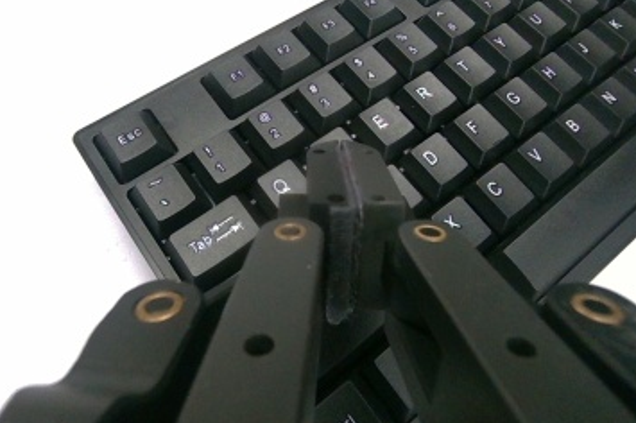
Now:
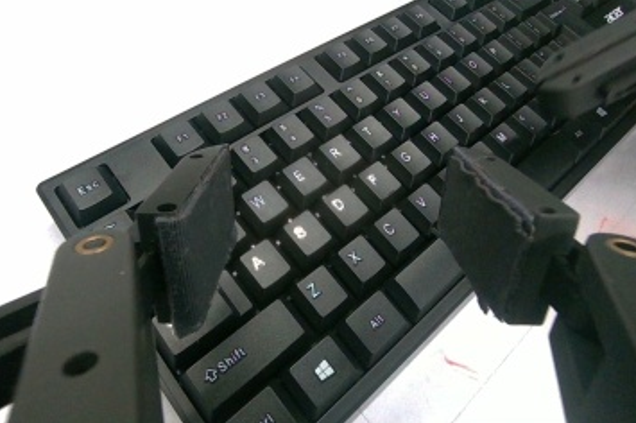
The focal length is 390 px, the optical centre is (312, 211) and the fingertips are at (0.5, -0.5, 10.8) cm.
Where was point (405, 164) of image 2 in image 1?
[513, 106]
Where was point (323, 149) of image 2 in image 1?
[408, 89]
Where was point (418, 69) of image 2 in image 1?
out of view
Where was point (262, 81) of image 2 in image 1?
[330, 7]
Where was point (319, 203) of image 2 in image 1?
[405, 157]
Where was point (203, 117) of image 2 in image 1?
[261, 51]
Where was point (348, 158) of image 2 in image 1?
[440, 100]
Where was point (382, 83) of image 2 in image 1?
[480, 5]
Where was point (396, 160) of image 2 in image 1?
[502, 102]
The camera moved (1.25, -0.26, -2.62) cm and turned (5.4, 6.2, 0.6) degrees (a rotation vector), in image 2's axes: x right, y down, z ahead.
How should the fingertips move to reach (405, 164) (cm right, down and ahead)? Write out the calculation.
In image 1: (513, 106)
Lens distortion: small
With the camera's turn undone = (513, 106) rotated by (-5.4, -6.2, -0.6) degrees = (458, 147)
Shift in x = 458 - 405 = 53 px
Pixels from centre = 458 - 312 = 146 px
Depth = (focal length * move right - pixels from centre * move ahead) / shift = (390 * 1.25 - 146 * (-2.62)) / 53 = (487.5 - (-382.52)) / 53 = 870.02 / 53 = 16.4 cm
Right of the camera = (x - centre x) * depth / focal length = (405 - 312) * 16.4 / 390 = 3.9 cm
Down from the camera = (y - centre y) * depth / focal length = (164 - 211) * 16.4 / 390 = -2.0 cm
Offset = (right, down, depth) - fingertips = (3.9, -2.0, 16.4) - (0.5, -0.5, 10.8) = (3.4, -1.5, 5.6) cm
Between the fingers? no
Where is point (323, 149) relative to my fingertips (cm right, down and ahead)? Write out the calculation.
In image 1: (408, 89)
Lens distortion: small
With the camera's turn undone = (408, 89) rotated by (-5.4, -6.2, -0.6) degrees = (361, 130)
Shift in x = 361 - 323 = 38 px
Pixels from centre = 361 - 312 = 49 px
Depth = (focal length * move right - pixels from centre * move ahead) / shift = (390 * 1.25 - 49 * (-2.62)) / 38 = (487.5 - (-128.38)) / 38 = 615.88 / 38 = 16.2 cm
Right of the camera = (x - centre x) * depth / focal length = (323 - 312) * 16.2 / 390 = 0.5 cm
Down from the camera = (y - centre y) * depth / focal length = (149 - 211) * 16.2 / 390 = -2.6 cm
Offset = (right, down, depth) - fingertips = (0.5, -2.6, 16.2) - (0.5, -0.5, 10.8) = (0.0, -2.1, 5.4) cm
Between the fingers? no
